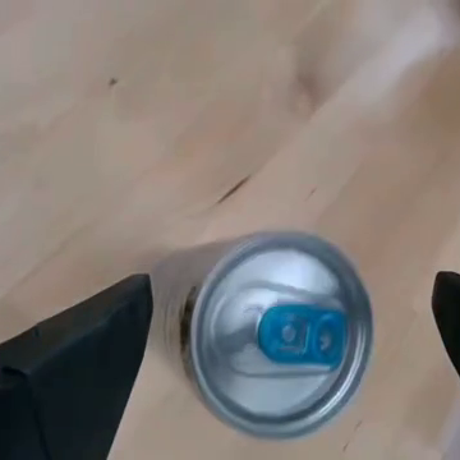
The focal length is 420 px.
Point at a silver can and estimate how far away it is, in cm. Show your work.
Position in the image: (263, 318)
Edges: (262, 233), (262, 436)
Size in pixels = 436 − 233 = 203 px
Physical size ≈ 5.0 cm
Distance = focal length × physical size ÷ size in pixels = 420 × 5.0 ÷ 203 = 10.3 cm
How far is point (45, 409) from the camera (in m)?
0.06
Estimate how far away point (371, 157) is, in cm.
28.0
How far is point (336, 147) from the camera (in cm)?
27.0
